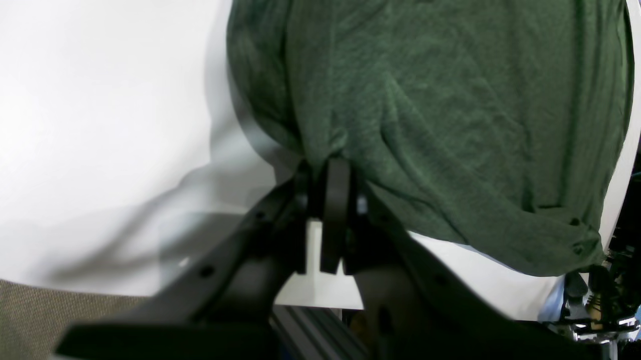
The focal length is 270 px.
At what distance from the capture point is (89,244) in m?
0.114

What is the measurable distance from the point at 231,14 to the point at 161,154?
0.067 metres

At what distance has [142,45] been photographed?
106 millimetres

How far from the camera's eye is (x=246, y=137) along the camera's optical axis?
0.137 meters

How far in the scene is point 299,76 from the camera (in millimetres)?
109

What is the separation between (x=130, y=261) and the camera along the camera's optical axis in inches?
4.86

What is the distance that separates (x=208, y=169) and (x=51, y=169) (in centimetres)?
5.6

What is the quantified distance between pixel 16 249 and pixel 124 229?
35 millimetres

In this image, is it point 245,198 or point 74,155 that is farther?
point 245,198

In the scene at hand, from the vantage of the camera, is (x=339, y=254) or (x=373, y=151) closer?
(x=339, y=254)

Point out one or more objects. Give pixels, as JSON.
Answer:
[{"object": "fabric", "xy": [451, 100]}]

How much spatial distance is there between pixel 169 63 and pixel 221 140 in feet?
0.124

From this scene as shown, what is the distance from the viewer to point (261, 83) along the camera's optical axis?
0.112 metres

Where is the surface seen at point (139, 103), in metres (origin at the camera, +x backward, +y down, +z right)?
(-0.110, -0.033, -0.076)

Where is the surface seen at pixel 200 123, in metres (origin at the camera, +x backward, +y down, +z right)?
(-0.124, -0.027, -0.057)

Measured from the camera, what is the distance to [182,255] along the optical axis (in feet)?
0.444

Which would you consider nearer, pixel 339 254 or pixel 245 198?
pixel 339 254

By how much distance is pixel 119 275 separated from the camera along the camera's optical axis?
122 mm
